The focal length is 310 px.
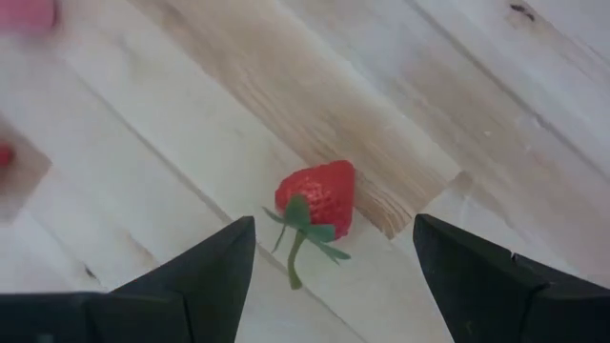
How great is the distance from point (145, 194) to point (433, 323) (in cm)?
15.0

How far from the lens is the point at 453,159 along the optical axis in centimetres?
13.1

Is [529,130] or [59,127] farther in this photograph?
[59,127]

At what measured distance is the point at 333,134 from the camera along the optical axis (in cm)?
13.6

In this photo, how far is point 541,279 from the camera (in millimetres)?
61

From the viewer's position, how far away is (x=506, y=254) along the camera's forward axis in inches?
2.87

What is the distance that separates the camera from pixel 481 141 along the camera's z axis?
0.421 feet

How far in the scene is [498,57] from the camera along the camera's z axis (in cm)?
12.3

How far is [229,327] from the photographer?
80mm

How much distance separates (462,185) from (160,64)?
145mm

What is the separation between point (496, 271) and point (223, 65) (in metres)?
0.126

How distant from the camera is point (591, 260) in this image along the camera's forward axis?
12.9cm

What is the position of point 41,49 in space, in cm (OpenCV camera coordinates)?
(-12.8, -6.0, 14.8)

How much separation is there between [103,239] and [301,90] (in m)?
0.126

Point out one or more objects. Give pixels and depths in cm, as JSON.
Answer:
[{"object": "strawberry", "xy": [316, 199], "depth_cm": 11.3}]

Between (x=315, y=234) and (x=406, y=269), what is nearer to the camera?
(x=315, y=234)

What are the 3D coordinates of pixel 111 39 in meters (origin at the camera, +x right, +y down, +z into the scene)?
(-0.091, -0.062, 0.143)

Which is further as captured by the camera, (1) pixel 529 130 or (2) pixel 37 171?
(2) pixel 37 171
